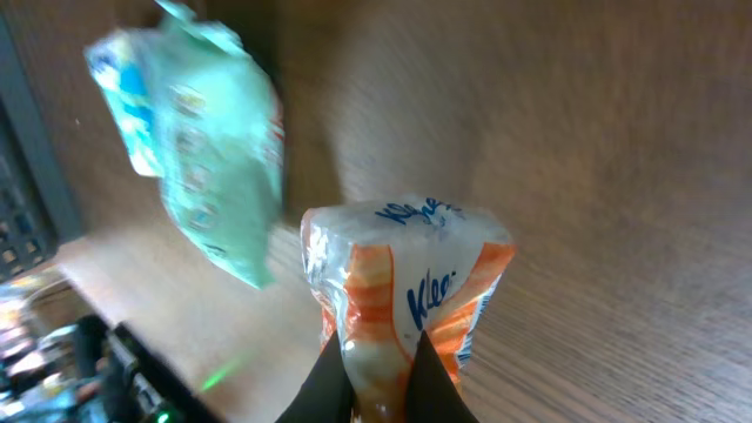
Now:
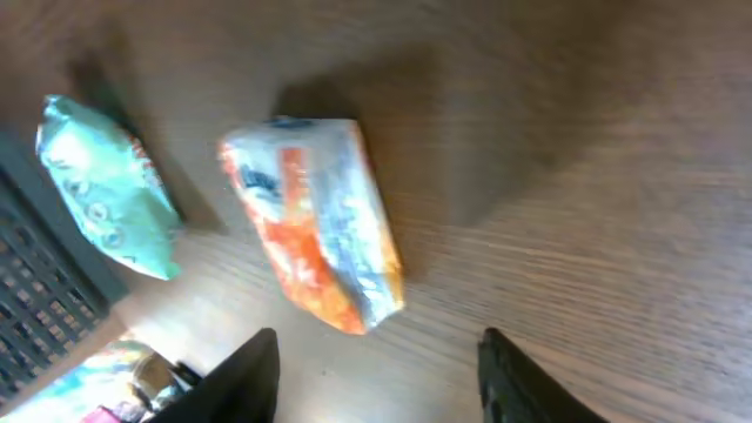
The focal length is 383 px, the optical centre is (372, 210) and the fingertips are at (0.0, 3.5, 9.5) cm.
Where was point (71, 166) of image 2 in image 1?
[200, 116]
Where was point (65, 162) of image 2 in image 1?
[197, 109]
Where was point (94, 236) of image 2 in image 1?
[178, 208]
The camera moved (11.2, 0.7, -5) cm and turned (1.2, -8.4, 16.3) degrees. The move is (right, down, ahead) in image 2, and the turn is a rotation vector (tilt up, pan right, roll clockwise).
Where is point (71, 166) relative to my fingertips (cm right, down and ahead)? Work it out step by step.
Same point in image 1: (200, 116)
Lens distortion: small
With the camera's turn undone = (200, 116) rotated by (-1.2, 8.4, -16.3) degrees = (247, 171)
Shift in x = 247 - 71 = 176 px
Pixels from centre = 247 - 372 = -125 px
Depth = (focal length × move right - pixels from centre × move ahead) / shift = (383 × 11.2 - (-125) × (-5)) / 176 = (4289.6 - 625) / 176 = 3664.6 / 176 = 20.8 cm
Right of the camera ≈ -16.6 cm
Down from the camera ≈ -2.4 cm
Offset = (right, down, depth) - fingertips = (-16.6, -2.4, 20.8) - (0.0, 3.5, 9.5) = (-16.6, -5.9, 11.3) cm
Between the fingers? no
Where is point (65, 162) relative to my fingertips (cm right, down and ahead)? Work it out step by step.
Same point in image 1: (197, 109)
Lens distortion: small
With the camera's turn undone = (197, 109) rotated by (-1.2, 8.4, -16.3) degrees = (242, 165)
Shift in x = 242 - 65 = 177 px
Pixels from centre = 242 - 372 = -130 px
Depth = (focal length × move right - pixels from centre × move ahead) / shift = (383 × 11.2 - (-130) × (-5)) / 177 = (4289.6 - 650) / 177 = 3639.6 / 177 = 20.6 cm
Right of the camera ≈ -16.8 cm
Down from the camera ≈ -2.6 cm
Offset = (right, down, depth) - fingertips = (-16.8, -2.6, 20.6) - (0.0, 3.5, 9.5) = (-16.8, -6.1, 11.1) cm
Between the fingers? no
